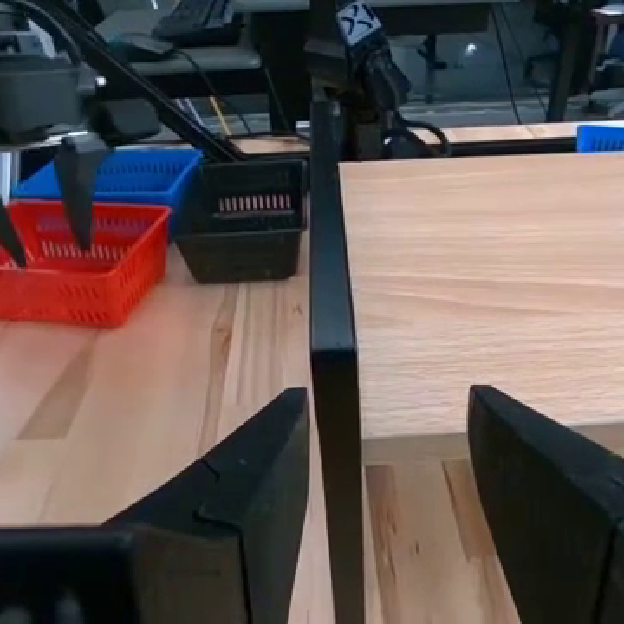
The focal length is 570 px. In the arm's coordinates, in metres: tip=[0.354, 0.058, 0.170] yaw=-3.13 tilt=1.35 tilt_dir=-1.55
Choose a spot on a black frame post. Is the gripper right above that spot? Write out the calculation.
Black frame post: pixel (331, 347)
Spot straight below the gripper: (396, 530)
Gap right in the image: about -0.014 m
Gap up in the image: about 0.025 m
Image right, in the arm's axes = (cos(yaw), sin(yaw)) = (cos(-3.13), sin(-3.13)) = (-1.000, -0.012)
Image up, in the arm's axes = (-sin(yaw), cos(yaw)) = (0.012, -1.000)
Move = gap right * image right + gap up * image up = -0.014 * (-1.000, -0.012) + 0.025 * (0.012, -1.000) = (0.014, -0.025) m
New position = tip + move = (0.354, 0.058) + (0.014, -0.025) = (0.368, 0.033) m
Distance to move = sqrt(0.014^2 + (-0.025)^2) = 0.029 m
Lined up (within 0.02 m)? 0.029 >= 0.02, so no
